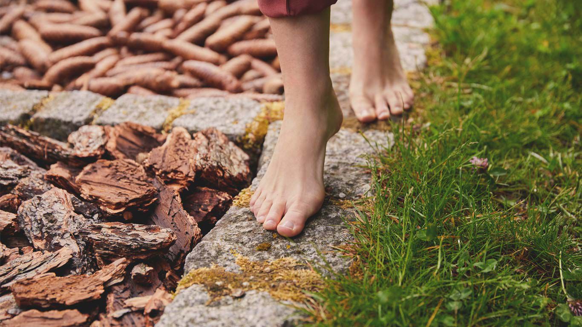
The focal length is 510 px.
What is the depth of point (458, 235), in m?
0.559
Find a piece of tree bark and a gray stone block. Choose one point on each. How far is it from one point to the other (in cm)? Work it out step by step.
Piece of tree bark: pixel (67, 287), depth ≈ 52.6 cm
Gray stone block: pixel (254, 236), depth ≈ 58.1 cm
Gap in the image plane ≈ 19.5 cm
Depth gap = 58.1 - 52.6 = 5.5 cm
Total distance = √(gap in the image plane² + depth gap²) = √(19.5² + 5.5²) = 20.3 cm
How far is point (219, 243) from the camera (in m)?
0.569
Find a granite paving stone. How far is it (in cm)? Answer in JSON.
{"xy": [220, 116], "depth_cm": 79.1}
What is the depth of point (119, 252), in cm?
55.7
